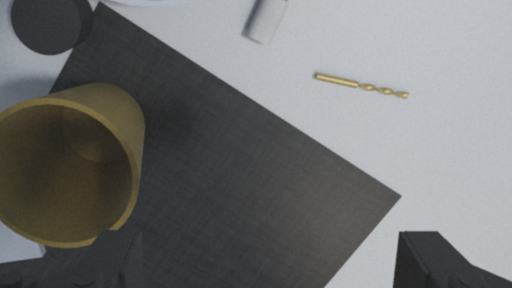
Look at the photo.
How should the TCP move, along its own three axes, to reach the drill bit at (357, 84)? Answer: 2.6in to the right, 0.3in up and 7.5in forward, relative to the hand.
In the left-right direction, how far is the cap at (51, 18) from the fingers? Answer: Roughly 4.4in to the left.
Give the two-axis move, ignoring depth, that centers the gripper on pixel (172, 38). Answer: I'd say 1.9in to the left and 1.4in up.
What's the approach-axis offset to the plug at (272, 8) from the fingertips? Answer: Roughly 7.1in ahead of the tips.
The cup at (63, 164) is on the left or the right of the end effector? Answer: Looks like left.
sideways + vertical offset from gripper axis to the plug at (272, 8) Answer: 0.4in to the right and 2.1in up.
